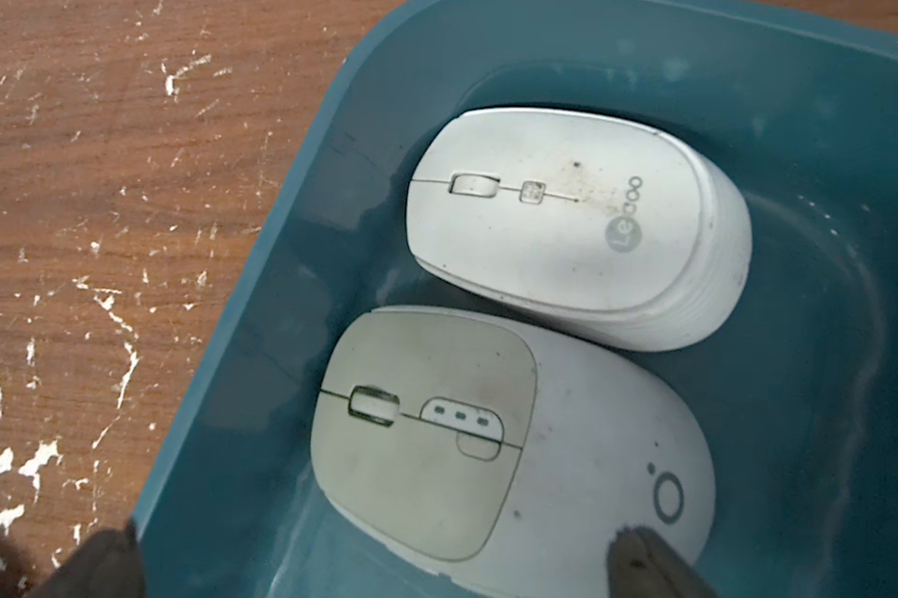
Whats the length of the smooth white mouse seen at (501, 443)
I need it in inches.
It comes to about 4.1 inches.

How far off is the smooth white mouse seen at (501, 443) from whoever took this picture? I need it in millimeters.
I'd estimate 153 millimeters.

